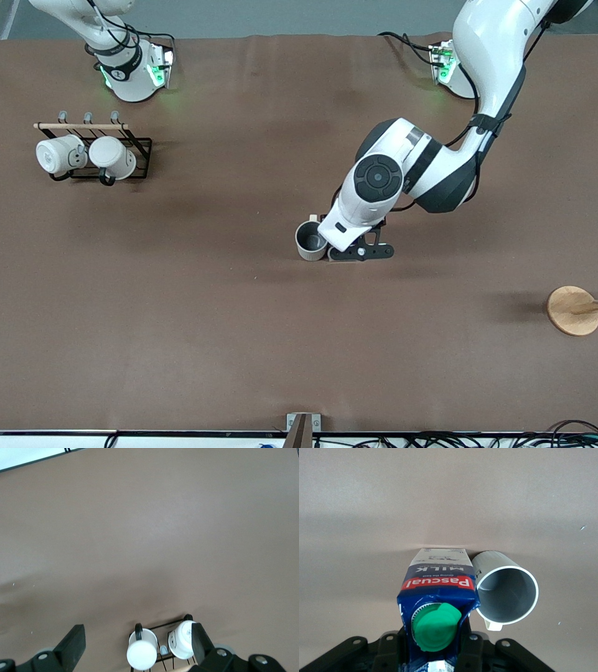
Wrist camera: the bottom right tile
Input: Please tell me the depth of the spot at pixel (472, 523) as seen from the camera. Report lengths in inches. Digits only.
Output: 11.6
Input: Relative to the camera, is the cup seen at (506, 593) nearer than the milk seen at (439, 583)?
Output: Nope.
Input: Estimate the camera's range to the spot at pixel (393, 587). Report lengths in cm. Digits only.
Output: 32.3
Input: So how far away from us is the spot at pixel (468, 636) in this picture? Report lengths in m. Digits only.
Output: 0.118
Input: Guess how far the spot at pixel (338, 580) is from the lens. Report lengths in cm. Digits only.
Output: 31.8
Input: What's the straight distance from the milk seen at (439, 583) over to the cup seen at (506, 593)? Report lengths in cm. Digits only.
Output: 19.5
